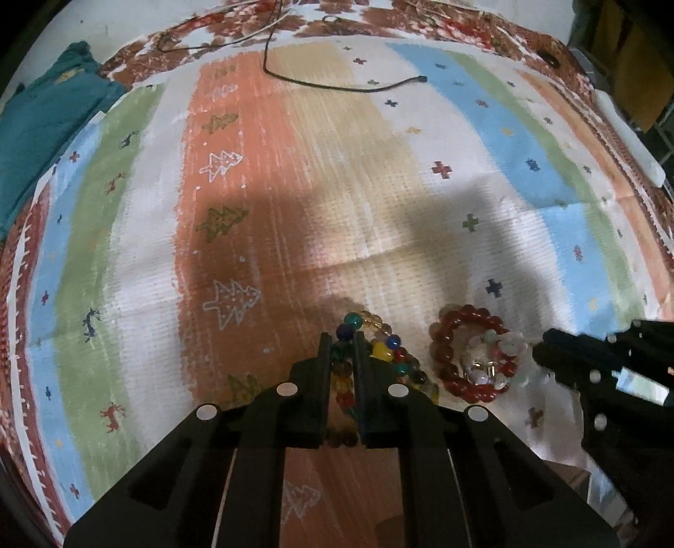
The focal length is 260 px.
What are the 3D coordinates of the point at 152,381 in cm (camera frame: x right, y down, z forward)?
(-13.2, 7.2, 13.5)

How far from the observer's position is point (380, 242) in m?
0.182

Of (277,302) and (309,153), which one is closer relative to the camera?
(277,302)

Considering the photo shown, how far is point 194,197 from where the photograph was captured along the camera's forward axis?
18.5 centimetres

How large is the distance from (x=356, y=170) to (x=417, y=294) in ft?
0.366

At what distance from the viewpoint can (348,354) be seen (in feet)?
0.403

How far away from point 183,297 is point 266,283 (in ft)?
0.203

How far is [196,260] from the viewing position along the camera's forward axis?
166 mm

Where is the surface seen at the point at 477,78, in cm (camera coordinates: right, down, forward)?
(23.2, -34.0, 29.6)

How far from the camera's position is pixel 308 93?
0.237 meters

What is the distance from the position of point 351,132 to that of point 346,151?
0.029 metres

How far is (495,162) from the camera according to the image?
0.217m

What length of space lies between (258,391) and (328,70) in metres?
0.363

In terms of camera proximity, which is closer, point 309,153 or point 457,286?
point 457,286

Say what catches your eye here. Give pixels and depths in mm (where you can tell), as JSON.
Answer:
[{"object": "multicoloured bead bracelet", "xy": [381, 352]}, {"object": "pale bead bracelet", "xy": [501, 358]}, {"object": "black cable", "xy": [337, 87]}, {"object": "dark red bead bracelet", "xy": [457, 352]}, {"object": "striped cloth", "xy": [295, 190], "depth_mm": 193}]

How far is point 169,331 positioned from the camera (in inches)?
5.83

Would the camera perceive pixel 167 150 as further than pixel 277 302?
Yes

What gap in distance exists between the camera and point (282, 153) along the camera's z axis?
0.205 metres
